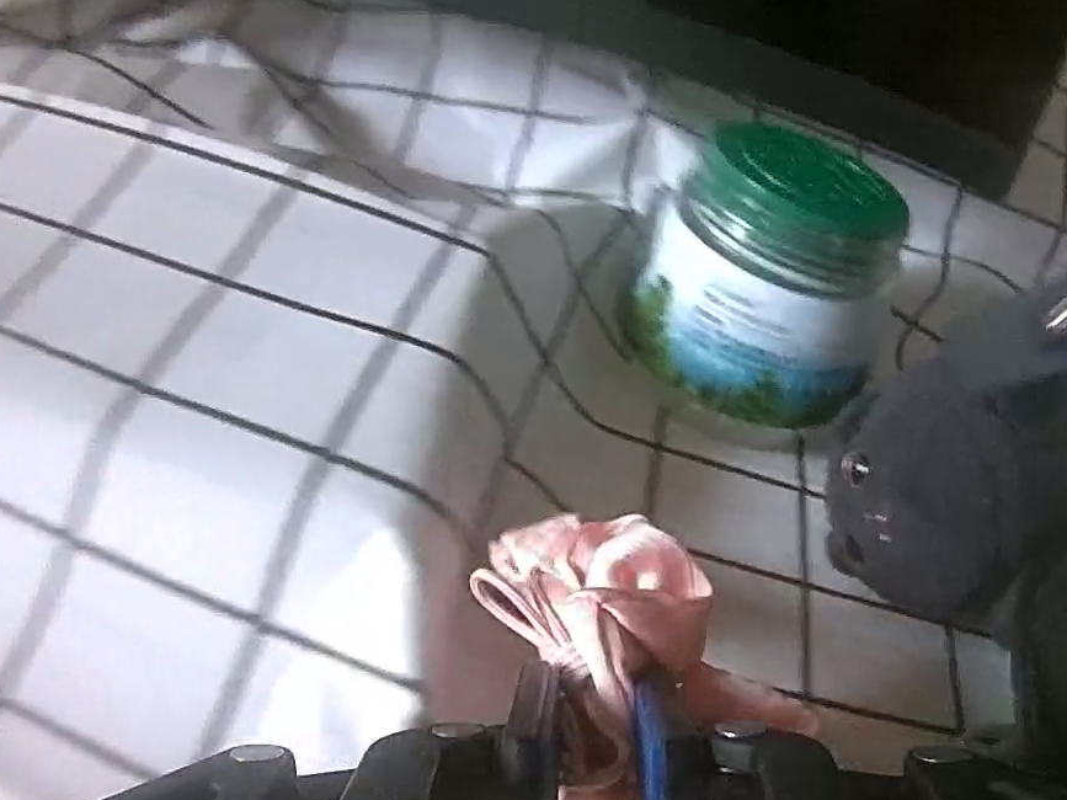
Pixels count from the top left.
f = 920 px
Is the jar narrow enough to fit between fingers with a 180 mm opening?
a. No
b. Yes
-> b. Yes
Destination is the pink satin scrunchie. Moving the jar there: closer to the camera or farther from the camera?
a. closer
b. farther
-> a. closer
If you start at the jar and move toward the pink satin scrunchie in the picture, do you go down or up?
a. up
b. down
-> b. down
